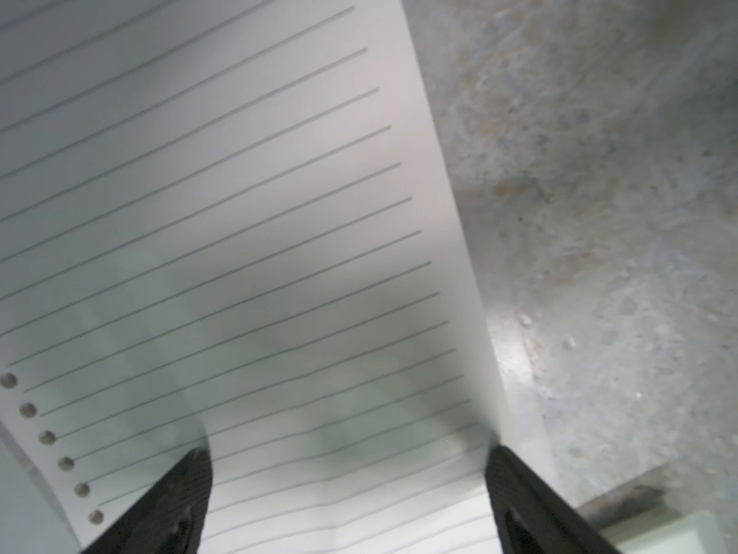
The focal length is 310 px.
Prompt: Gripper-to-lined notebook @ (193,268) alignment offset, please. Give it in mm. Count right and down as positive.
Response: (-45, -50)

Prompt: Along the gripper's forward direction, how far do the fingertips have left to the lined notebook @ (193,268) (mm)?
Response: 20

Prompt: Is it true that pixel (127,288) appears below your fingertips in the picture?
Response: no

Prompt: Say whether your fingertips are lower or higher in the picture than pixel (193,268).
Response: lower

